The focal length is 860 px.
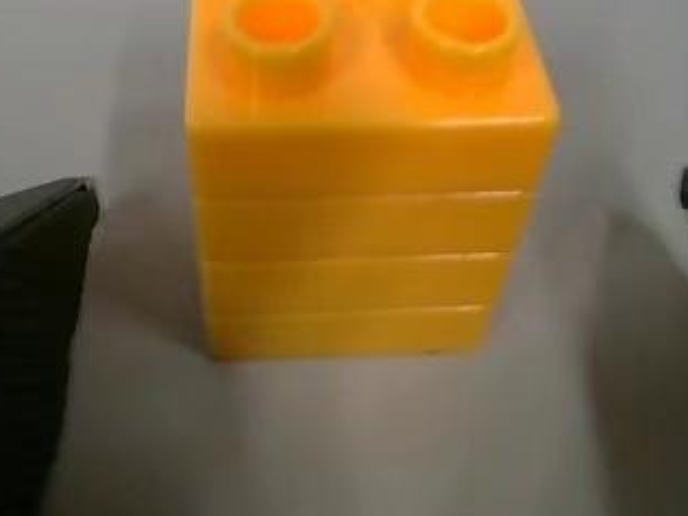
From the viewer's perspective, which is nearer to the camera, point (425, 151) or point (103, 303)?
point (425, 151)

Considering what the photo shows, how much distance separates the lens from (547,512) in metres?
0.092

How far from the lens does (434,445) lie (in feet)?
0.313

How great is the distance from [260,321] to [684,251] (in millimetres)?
56

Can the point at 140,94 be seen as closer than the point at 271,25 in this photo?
No

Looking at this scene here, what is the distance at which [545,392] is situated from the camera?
99 mm

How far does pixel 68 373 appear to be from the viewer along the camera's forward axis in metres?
0.095

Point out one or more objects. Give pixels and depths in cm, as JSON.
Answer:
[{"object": "orange-yellow cube", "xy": [362, 136], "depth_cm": 7.3}]

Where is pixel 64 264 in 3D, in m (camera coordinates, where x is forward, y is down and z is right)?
(0.087, 0.001, -0.028)

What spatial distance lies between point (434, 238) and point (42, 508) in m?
0.047

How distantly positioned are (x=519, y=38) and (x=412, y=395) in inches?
1.63

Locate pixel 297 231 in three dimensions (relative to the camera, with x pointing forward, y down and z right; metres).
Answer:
(0.082, -0.003, -0.005)

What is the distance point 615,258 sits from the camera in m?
0.111

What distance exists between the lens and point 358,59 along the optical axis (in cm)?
7.7

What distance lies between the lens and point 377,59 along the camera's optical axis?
0.077 metres

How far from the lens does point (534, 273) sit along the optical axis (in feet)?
0.354

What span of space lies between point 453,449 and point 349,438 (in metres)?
0.011
